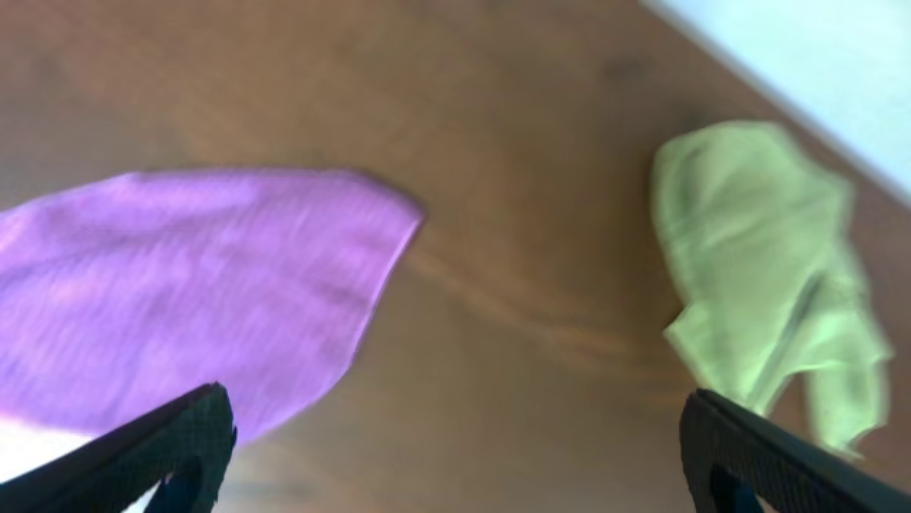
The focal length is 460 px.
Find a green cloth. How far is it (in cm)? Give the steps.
Location: (750, 207)
Endpoints: (679, 315), (862, 270)
Apparent size = sqrt((862 - 679)^2 + (315 - 270)^2) = 188 px
Real size: about 17.3 cm
Depth = focal length * real size / apparent size = 460 * 17.3 / 188 = 42.3 cm
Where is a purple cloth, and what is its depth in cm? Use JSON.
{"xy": [191, 278], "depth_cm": 33.1}
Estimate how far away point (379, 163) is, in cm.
37.4
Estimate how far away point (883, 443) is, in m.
0.49
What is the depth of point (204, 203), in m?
0.34
